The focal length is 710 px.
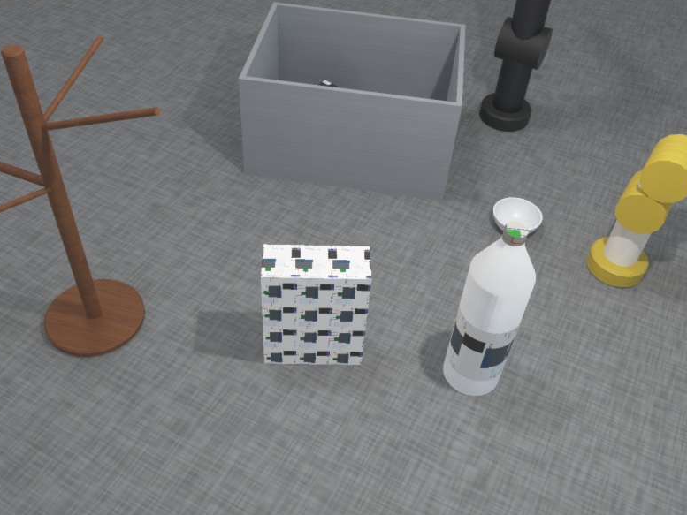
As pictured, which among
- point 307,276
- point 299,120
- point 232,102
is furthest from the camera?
point 232,102

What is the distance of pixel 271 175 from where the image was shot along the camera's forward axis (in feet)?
4.636

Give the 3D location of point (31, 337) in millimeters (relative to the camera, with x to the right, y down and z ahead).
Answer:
(-493, 127, 1113)

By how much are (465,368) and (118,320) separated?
0.550 metres

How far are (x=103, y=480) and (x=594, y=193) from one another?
41.59 inches

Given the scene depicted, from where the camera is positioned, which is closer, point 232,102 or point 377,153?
point 377,153

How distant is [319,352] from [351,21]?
745mm

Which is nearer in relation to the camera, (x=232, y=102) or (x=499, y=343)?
(x=499, y=343)

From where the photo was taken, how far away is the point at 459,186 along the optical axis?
1430 mm

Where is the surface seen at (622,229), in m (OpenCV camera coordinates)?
(0.474, -0.048, 1.204)

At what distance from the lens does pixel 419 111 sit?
1260mm

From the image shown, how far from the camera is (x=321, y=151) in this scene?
1.354 m

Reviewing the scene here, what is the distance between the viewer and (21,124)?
4.902 feet

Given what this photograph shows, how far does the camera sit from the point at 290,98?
127.8 cm

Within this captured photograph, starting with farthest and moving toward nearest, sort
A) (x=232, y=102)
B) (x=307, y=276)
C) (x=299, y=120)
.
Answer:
(x=232, y=102) > (x=299, y=120) > (x=307, y=276)

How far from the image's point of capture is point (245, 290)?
3.960 feet

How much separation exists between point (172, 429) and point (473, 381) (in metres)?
0.446

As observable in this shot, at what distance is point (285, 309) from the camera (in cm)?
101.0

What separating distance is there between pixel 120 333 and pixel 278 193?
432mm

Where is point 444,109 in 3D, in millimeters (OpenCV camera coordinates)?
(178, -261, 1250)

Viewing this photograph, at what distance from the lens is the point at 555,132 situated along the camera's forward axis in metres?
1.579

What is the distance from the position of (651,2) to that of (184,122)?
4.671 feet

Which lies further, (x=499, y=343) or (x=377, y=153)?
(x=377, y=153)
